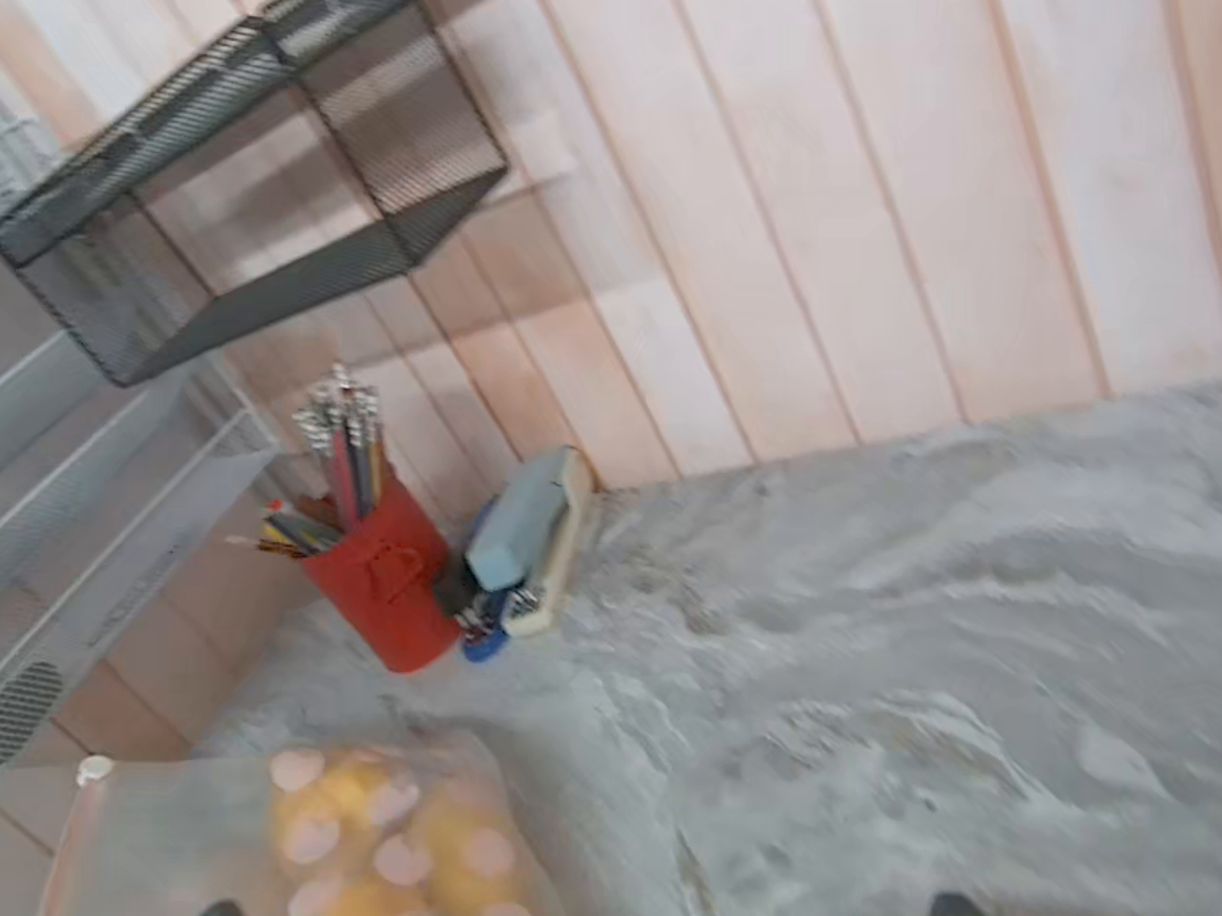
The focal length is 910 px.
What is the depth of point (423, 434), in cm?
81.2
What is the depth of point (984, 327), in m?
0.53
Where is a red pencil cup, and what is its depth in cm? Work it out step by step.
Location: (378, 572)
Edge pixels: (354, 529), (453, 643)
Size in pixels = √((453 − 354)² + (643 − 529)²) = 151 px
Real size ≈ 10.8 cm
Depth = focal length × real size ÷ size in pixels = 910 × 10.8 ÷ 151 = 65.1 cm
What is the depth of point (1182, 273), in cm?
46.3
